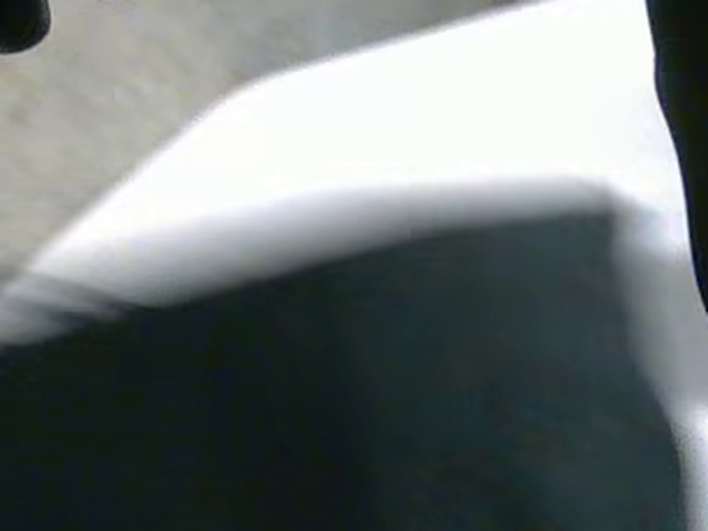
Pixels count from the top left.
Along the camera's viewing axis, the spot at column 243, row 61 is 960 millimetres out.
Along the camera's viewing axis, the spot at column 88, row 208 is 805 millimetres out.
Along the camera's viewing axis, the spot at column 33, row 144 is 769 millimetres out.
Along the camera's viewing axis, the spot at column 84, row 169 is 806 millimetres out.
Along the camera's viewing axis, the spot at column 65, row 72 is 798 millimetres out.
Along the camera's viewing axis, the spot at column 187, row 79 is 904 millimetres out.
